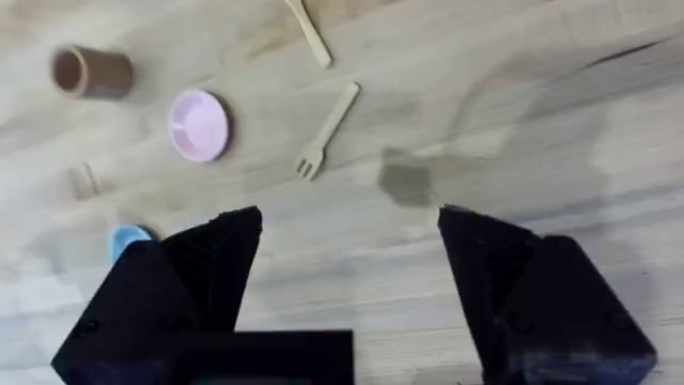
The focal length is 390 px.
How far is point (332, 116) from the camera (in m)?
0.40
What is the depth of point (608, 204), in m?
0.33
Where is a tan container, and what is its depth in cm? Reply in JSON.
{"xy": [92, 73], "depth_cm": 42.6}
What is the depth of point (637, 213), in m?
0.33
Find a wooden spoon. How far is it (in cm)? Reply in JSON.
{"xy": [310, 31], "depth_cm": 38.8}
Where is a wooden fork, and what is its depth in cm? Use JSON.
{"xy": [327, 131], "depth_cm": 40.1}
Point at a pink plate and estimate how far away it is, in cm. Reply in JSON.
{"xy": [198, 126], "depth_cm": 44.7}
